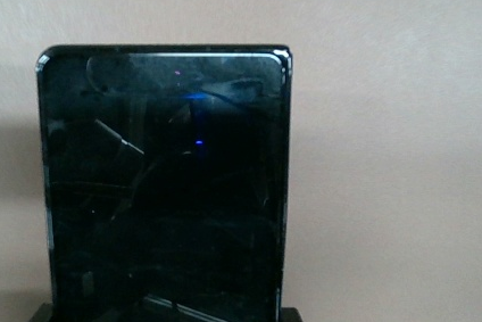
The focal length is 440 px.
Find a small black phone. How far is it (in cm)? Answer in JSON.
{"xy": [166, 137], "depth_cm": 11.8}
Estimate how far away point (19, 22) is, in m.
0.161
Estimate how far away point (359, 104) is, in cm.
21.2
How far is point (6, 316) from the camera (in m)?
0.178
